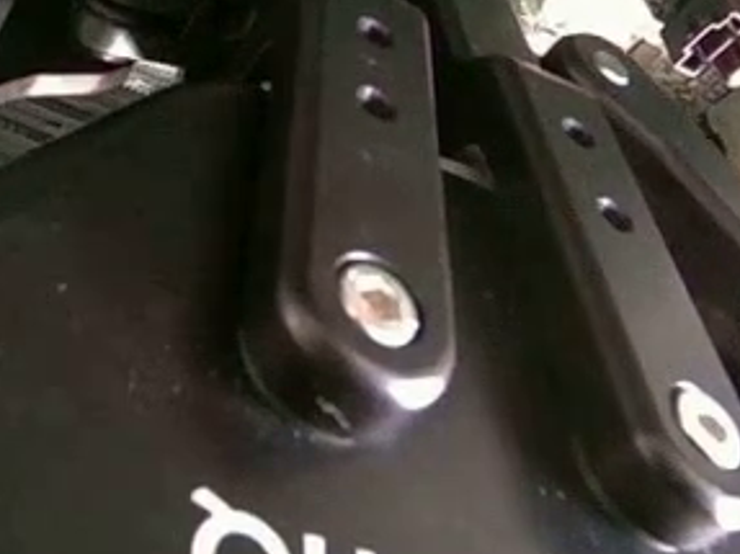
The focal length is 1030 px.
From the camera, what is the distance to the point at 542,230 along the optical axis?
0.101m

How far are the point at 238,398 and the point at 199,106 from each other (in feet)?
0.109

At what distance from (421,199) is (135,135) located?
2.6cm

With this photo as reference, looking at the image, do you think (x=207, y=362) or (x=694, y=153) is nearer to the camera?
(x=207, y=362)

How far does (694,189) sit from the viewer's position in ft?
0.410

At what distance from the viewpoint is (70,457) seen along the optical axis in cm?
6.4

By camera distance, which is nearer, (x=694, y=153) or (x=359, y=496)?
(x=359, y=496)

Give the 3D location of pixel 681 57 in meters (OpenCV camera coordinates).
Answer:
(0.060, -0.043, 0.206)

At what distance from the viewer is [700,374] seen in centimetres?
9.2

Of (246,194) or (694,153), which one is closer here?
(246,194)

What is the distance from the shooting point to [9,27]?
0.122 metres

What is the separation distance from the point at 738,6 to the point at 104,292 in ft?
0.533

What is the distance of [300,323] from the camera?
2.88 inches

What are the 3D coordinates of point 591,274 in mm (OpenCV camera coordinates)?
(19, 0, 94)

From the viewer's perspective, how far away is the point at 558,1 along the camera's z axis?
0.639ft

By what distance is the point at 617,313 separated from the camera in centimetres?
9.1

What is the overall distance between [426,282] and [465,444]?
13mm

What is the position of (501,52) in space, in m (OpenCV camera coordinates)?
(0.016, -0.027, 0.126)

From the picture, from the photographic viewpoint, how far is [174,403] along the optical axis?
0.231ft

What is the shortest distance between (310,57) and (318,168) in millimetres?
17

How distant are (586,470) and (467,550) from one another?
0.015 m
